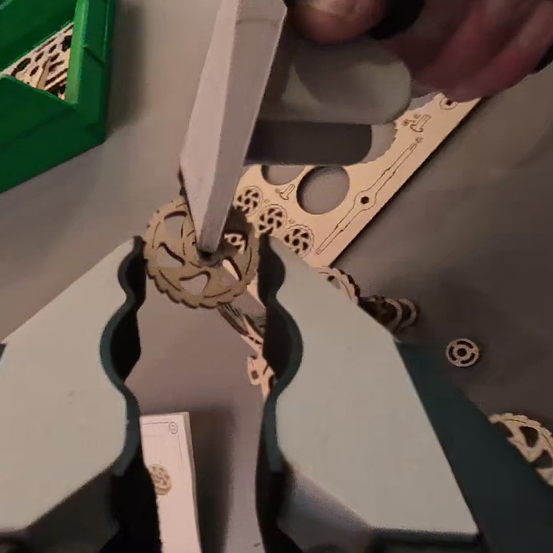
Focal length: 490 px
<question>What's the camera's distance to the point at <470, 53>?</question>
<answer>I'd estimate 17.0 cm.</answer>
<question>How far is the point at <470, 53> from the point at <164, 88>?</question>
<answer>28.5 cm or so.</answer>
<question>i need the depth for the point at <152, 297></question>
<answer>Roughly 32.8 cm.</answer>
<question>The point at <301, 475> — depth?</question>
<answer>The camera is 6.9 cm from the point at <301, 475>.</answer>
<question>Please identify which of the point at <164, 88> and the point at <476, 198> is nearest the camera.</question>
<answer>The point at <476, 198> is in front.</answer>
<question>What depth does the camera see the point at <339, 13> at?</question>
<answer>Around 13.1 cm.</answer>
<question>Is the point at <541, 156> less than 13 cm away from where the picture was taken?</question>
<answer>nope</answer>
